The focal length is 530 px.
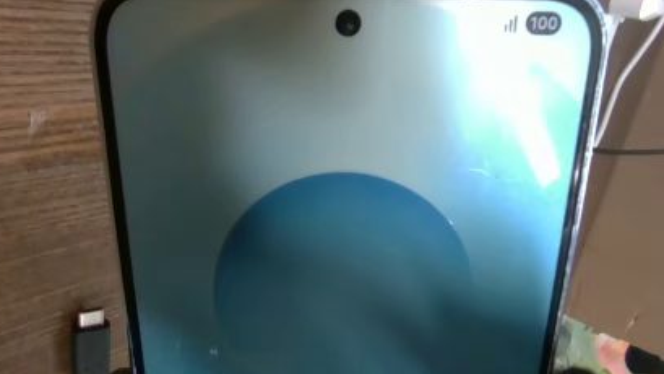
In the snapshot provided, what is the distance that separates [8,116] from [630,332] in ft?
3.081

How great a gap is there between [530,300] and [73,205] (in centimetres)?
13.8

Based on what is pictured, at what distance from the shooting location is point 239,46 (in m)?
0.074

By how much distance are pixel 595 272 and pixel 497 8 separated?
0.894m

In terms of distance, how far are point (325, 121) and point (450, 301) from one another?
35mm

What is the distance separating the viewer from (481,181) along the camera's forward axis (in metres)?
0.078

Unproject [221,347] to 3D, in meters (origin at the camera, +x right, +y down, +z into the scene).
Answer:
(-0.018, 0.026, 0.084)

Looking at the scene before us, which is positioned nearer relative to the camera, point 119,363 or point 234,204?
point 234,204

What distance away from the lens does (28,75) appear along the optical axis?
0.466 ft

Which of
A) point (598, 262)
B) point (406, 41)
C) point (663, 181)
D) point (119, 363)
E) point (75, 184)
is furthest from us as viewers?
point (598, 262)

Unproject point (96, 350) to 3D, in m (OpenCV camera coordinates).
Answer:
(-0.084, 0.058, 0.185)

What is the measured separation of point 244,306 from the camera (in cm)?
8.3

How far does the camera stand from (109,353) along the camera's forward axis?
7.50 inches

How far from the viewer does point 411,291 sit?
83mm

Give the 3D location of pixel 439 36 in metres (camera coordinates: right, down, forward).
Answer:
(0.015, -0.021, 0.074)

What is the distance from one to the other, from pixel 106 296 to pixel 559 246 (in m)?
0.156

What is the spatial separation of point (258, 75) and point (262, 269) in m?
0.029

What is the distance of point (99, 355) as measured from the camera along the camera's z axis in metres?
0.187

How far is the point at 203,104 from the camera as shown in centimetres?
7.6

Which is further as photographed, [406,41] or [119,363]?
[119,363]

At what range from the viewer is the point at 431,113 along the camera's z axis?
0.076m

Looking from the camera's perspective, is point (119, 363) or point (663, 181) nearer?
point (119, 363)

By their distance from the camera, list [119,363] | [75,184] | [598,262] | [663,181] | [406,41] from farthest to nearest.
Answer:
[598,262] > [663,181] > [119,363] > [75,184] > [406,41]
